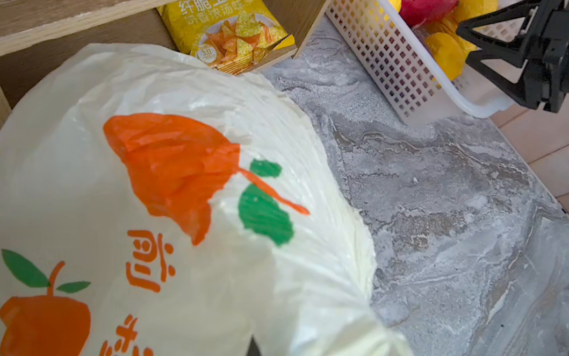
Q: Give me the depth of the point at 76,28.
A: Close to 0.182 m.
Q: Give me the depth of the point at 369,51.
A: Close to 0.460 m.
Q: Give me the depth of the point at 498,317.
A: Close to 0.429 m.
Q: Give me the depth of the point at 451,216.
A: Close to 0.457 m.
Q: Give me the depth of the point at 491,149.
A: Close to 0.533 m.
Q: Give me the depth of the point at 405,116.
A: Close to 0.471 m.
